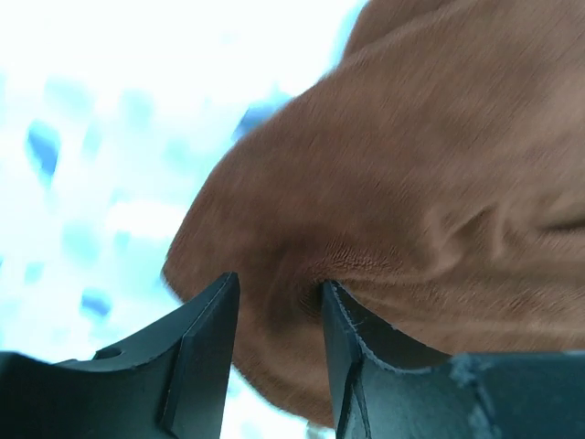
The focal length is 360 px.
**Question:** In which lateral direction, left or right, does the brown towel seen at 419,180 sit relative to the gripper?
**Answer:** Right.

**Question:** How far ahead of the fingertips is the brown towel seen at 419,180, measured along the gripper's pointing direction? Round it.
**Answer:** Around 2 cm.

